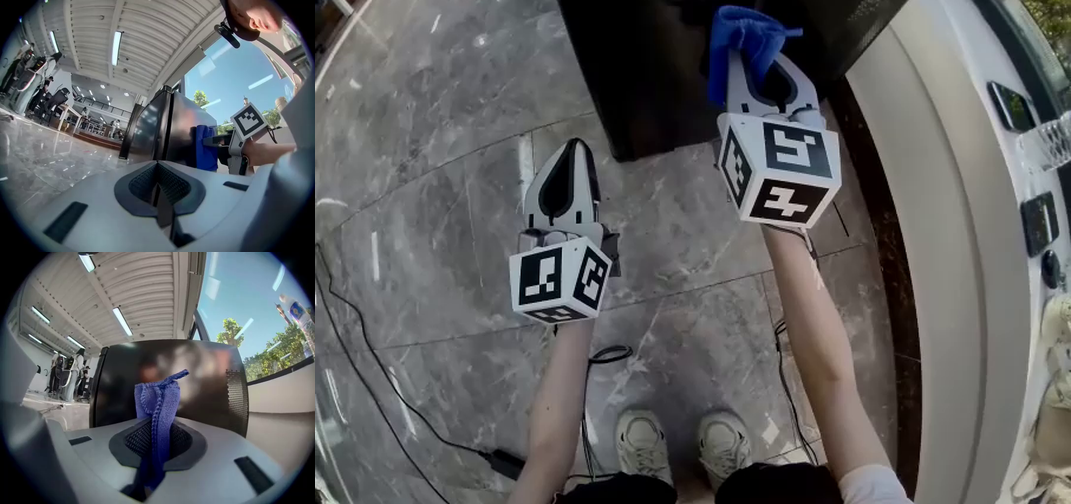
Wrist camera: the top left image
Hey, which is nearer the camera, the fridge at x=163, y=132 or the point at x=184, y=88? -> The fridge at x=163, y=132.
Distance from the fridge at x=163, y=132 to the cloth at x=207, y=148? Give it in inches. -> It comes to 6.7 inches.
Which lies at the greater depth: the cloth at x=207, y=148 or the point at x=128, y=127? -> Farther: the point at x=128, y=127
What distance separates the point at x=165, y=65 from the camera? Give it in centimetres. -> I'd say 223.7 centimetres.
